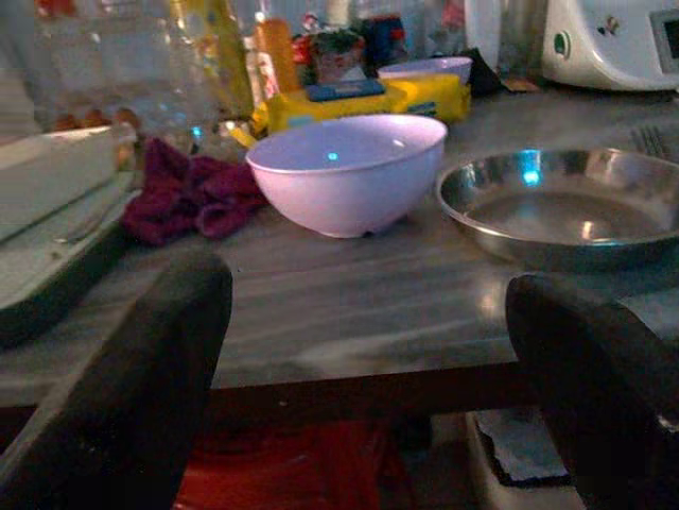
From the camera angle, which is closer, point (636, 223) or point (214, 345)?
point (214, 345)

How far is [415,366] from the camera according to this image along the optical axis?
191 mm

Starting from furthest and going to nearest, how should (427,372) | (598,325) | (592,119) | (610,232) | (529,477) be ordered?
(529,477)
(592,119)
(610,232)
(427,372)
(598,325)

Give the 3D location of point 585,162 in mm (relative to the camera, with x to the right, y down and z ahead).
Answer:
(168, -64, 296)

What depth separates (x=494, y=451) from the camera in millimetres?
642

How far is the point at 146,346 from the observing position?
0.063m

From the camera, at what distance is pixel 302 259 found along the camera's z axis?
26.8 cm

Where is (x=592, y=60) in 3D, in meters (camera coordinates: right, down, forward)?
(0.298, -0.231, 0.507)

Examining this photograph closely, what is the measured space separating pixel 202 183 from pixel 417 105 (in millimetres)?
249

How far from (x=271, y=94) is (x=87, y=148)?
272mm

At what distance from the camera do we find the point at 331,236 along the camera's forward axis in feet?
0.945

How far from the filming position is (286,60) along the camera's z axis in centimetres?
57.5

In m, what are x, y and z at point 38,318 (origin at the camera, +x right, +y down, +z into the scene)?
(-0.169, 0.036, 0.237)

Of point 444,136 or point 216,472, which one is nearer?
point 444,136

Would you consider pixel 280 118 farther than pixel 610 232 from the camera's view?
Yes

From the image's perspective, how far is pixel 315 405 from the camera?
203 millimetres

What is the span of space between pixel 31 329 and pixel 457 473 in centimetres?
85.7

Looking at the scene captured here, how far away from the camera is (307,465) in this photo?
45.2 cm

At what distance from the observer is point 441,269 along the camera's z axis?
238 mm

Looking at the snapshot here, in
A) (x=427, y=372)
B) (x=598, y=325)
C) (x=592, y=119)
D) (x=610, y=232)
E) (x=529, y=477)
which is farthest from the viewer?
(x=529, y=477)

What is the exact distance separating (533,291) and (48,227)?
13.90 inches

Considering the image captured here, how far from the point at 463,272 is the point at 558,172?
0.129 metres
